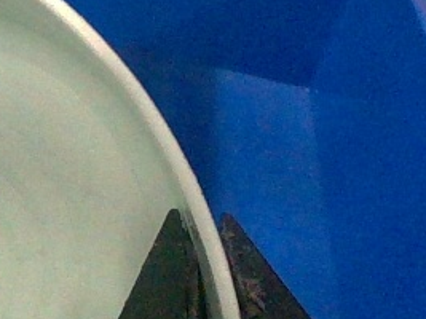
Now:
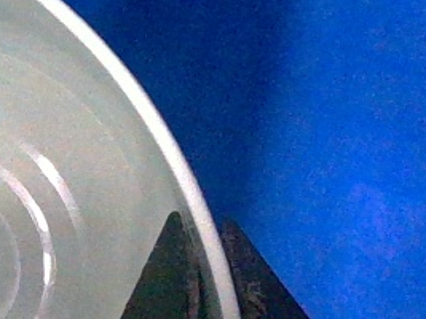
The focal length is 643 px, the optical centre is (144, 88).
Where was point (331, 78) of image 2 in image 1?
[244, 181]
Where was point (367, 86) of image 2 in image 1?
[266, 183]
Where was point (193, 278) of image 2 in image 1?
on the gripper
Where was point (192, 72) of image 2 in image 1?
hidden
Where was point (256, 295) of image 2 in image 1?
on the gripper
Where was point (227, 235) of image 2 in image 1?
on the gripper
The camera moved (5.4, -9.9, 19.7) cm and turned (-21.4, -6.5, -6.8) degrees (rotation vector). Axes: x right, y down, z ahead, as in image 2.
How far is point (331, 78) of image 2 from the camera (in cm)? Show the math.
Same point in image 1: (244, 181)
Lens distortion: small
Without the rotation = (244, 181) rotated by (21.4, 6.5, 6.8) degrees = (325, -46)
Shift in y = -46 - 78 = -124 px
Pixels from centre = -46 - 88 = -134 px
Depth = (focal length * move down - pixels from centre * move ahead) / shift = (643 * (-9.9) - (-134) * 19.7) / (-124) = (-6365.7 - (-2639.8)) / (-124) = -3725.9 / (-124) = 30.0 cm
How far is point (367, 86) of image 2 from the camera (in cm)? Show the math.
Same point in image 1: (266, 183)
Lens distortion: small
Without the rotation = (266, 183) rotated by (21.4, 6.5, 6.8) degrees = (348, -42)
Shift in y = -42 - 86 = -128 px
Pixels from centre = -42 - 88 = -130 px
Depth = (focal length * move down - pixels from centre * move ahead) / shift = (643 * (-9.9) - (-130) * 19.7) / (-128) = (-6365.7 - (-2561)) / (-128) = -3804.7 / (-128) = 29.7 cm
